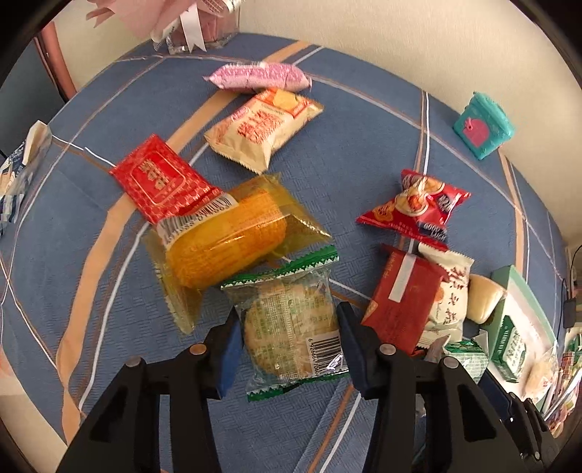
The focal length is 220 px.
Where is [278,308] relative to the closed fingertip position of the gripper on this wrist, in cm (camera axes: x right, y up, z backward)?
(-0.5, 0.7, 2.6)

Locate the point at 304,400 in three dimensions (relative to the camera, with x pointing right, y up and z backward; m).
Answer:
(0.010, -0.102, -0.126)

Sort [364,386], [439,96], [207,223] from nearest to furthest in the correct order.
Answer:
[364,386]
[207,223]
[439,96]

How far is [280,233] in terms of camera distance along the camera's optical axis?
0.412ft

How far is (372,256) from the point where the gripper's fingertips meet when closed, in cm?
7.6

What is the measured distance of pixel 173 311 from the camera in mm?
109

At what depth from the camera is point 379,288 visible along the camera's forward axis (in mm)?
135

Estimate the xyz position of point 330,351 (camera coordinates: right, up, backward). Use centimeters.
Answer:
(1.9, -4.9, -9.9)

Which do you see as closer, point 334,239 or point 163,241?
point 163,241

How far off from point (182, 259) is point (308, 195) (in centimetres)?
10.6

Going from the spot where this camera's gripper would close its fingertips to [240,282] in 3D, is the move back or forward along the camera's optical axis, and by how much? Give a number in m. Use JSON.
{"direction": "back", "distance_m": 0.020}

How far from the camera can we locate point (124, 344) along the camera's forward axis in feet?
0.396

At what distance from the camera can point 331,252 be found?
11.9cm

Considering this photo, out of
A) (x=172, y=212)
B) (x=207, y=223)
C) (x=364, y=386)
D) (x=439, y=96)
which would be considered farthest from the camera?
(x=439, y=96)

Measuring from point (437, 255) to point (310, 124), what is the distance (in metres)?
0.166

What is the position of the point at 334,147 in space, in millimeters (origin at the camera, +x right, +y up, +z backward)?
(41, 94, -187)

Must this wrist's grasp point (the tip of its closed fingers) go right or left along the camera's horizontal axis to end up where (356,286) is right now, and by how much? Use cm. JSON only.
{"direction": "right", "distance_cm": 4.8}

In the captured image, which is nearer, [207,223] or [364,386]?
[364,386]

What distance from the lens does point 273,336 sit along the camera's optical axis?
10.0 cm

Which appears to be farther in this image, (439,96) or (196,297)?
(439,96)

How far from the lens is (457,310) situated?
0.457 feet

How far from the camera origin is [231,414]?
118 millimetres

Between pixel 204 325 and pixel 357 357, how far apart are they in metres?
0.101

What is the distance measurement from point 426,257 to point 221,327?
161 millimetres

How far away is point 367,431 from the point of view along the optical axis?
0.396 ft

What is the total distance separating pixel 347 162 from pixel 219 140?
0.111 m
